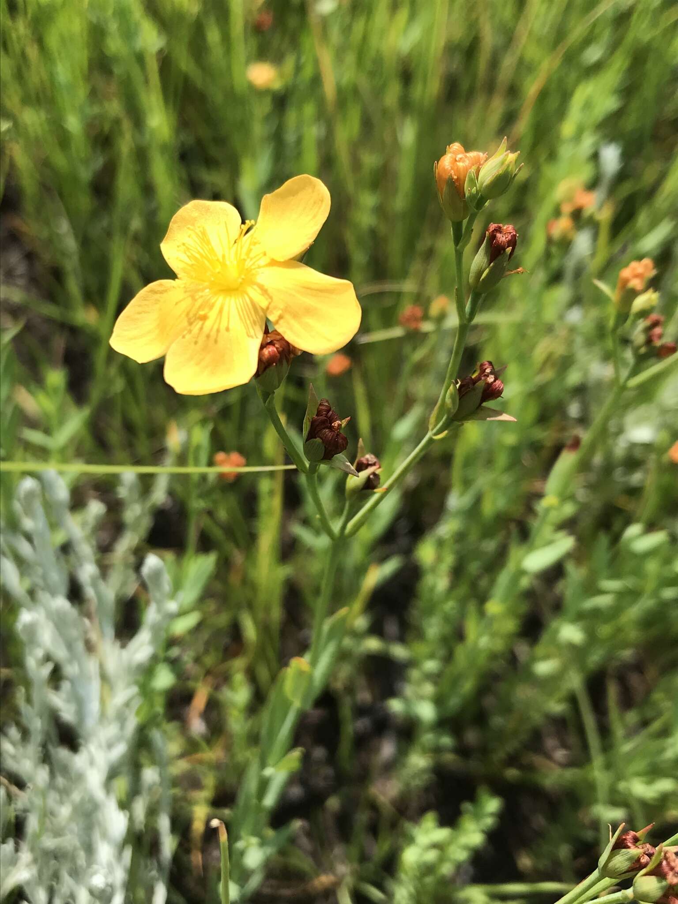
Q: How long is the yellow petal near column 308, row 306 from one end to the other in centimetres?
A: Looks like 1.3 cm.
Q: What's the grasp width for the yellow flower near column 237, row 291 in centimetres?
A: roughly 2.9 cm
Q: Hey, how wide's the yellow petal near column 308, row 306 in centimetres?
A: 0.8 cm
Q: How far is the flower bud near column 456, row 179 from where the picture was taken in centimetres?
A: Approximately 9.5 cm.
